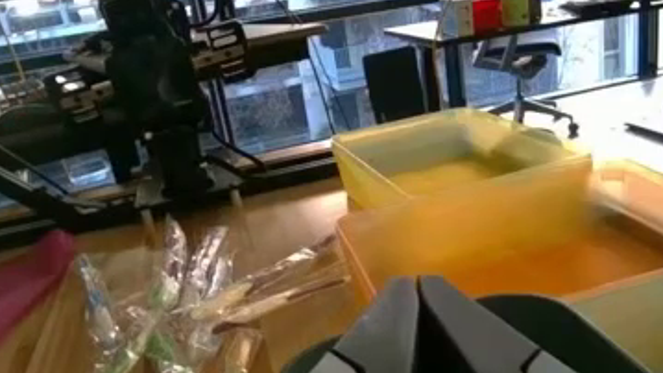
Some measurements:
depth from camera for the point at (372, 224)
A: 246 mm B: 976 mm C: 490 mm D: 1943 mm
-> C
depth from camera for the point at (602, 102)
A: 2086 mm B: 15138 mm C: 4039 mm D: 7819 mm
-> C
depth from camera for the point at (353, 167)
A: 1140 mm B: 629 mm C: 347 mm
-> B
